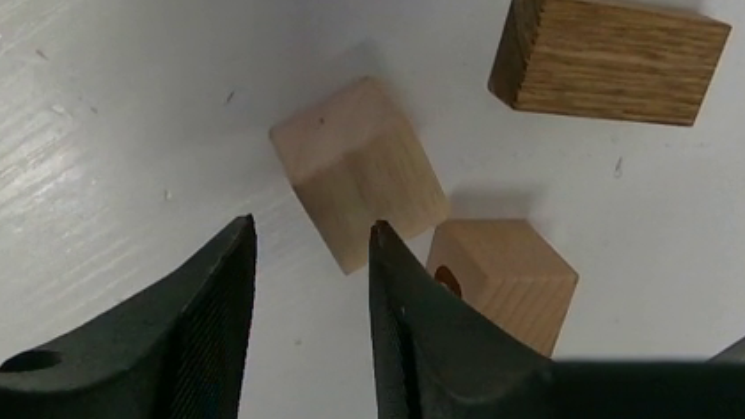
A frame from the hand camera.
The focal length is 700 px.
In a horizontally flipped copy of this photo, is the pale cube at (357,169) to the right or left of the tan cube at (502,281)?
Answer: Right.
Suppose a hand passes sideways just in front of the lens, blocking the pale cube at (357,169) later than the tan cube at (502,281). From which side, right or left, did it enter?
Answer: Right.
